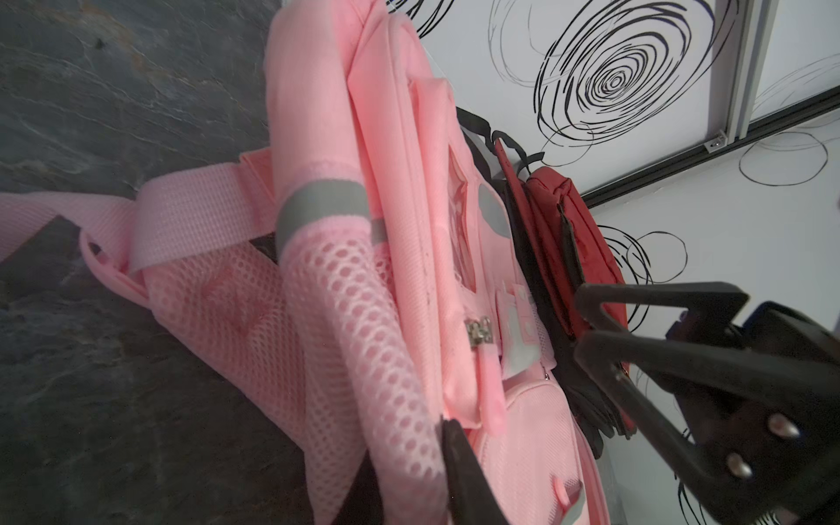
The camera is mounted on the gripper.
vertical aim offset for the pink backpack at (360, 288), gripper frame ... 5 cm up
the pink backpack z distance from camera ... 7 cm
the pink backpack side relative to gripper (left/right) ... Left
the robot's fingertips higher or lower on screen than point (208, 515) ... Higher
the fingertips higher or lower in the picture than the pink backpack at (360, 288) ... Lower
